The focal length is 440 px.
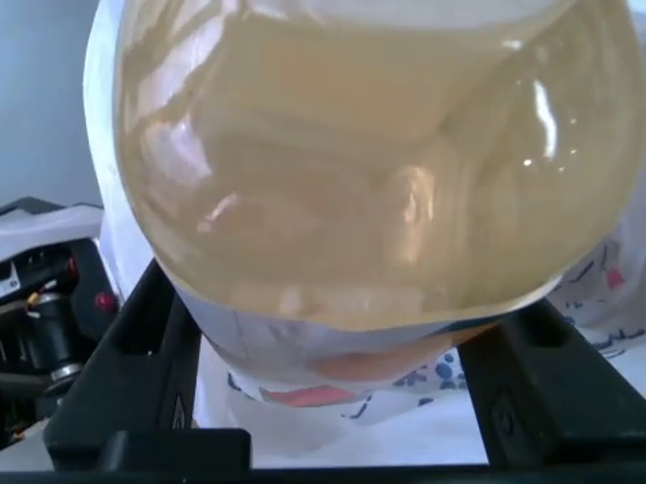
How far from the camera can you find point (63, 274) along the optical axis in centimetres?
74.3

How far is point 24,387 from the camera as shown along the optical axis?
2.228 ft

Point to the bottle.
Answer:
(370, 160)

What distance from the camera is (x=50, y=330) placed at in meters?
0.710

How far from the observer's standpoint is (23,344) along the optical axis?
0.697 m

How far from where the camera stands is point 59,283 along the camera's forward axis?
741 millimetres

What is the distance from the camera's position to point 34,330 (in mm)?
705

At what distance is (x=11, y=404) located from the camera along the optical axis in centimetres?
76.3

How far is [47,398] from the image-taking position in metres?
0.715
